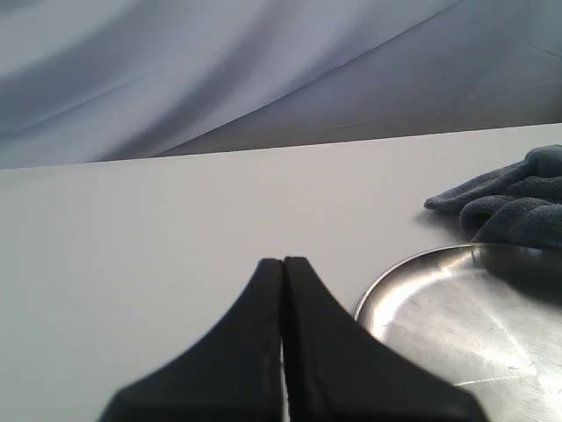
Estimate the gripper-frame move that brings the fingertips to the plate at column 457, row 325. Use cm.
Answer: right 13.7, then down 14.5, then forward 18.1
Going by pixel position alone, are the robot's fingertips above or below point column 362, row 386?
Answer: above
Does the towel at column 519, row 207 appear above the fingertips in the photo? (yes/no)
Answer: yes
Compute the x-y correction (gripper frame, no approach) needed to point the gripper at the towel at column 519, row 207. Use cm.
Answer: right 20.9, then down 7.5
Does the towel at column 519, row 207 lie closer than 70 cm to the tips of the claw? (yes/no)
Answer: yes
